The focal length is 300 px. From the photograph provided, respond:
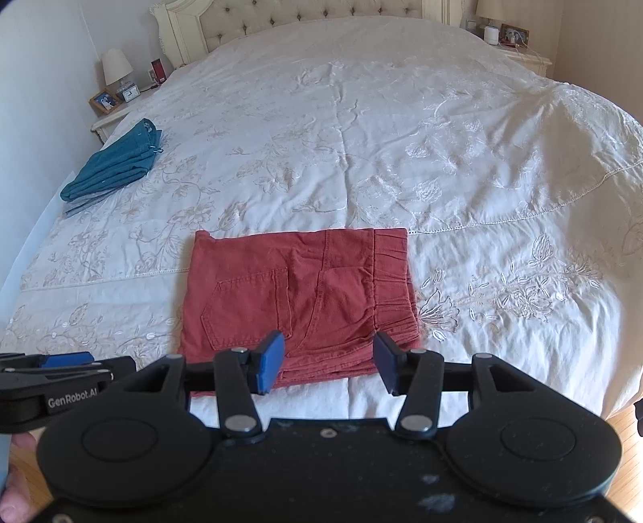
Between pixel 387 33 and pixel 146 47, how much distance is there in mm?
1555

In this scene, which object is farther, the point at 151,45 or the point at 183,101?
the point at 151,45

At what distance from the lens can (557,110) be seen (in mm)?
478

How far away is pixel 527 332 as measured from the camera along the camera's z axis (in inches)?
12.21

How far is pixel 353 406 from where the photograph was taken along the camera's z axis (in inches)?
11.56

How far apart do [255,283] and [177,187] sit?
348mm

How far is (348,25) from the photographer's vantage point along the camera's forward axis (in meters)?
1.21

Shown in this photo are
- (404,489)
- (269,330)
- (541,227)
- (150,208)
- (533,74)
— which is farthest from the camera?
(533,74)

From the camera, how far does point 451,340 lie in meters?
0.33

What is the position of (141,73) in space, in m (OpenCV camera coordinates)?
(-1.314, -1.309, 1.451)

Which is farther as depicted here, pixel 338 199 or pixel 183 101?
pixel 183 101

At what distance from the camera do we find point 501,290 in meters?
0.36

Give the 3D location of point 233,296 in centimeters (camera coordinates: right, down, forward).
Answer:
(-12.7, 4.3, 37.6)

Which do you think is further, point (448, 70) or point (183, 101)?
point (183, 101)

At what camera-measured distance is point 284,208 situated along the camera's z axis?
0.48m

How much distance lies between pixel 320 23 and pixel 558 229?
1601mm

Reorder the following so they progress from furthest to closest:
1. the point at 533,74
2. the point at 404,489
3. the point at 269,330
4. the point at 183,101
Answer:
the point at 183,101 > the point at 533,74 > the point at 269,330 > the point at 404,489

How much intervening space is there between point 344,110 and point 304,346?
58.6 centimetres

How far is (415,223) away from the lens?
43.9 centimetres

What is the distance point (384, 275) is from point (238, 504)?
33.8cm

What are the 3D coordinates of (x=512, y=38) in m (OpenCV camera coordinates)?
(1.220, -1.510, 1.304)

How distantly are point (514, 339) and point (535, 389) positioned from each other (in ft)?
1.00

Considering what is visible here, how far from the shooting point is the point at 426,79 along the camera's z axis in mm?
781
